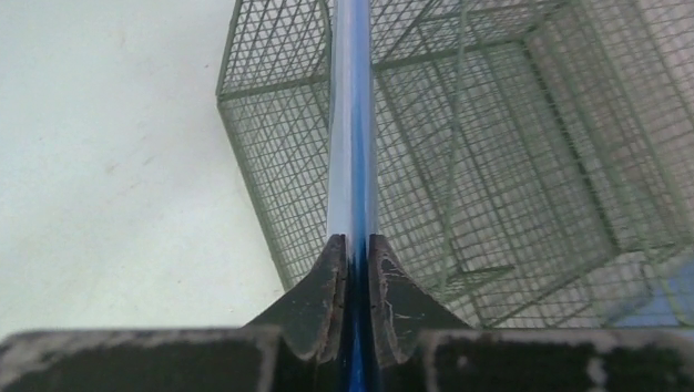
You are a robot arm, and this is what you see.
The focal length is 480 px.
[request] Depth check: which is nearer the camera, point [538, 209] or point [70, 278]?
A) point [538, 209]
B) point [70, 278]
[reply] B
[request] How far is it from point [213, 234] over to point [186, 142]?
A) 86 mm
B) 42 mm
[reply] A
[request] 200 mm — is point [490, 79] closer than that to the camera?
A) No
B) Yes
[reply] A
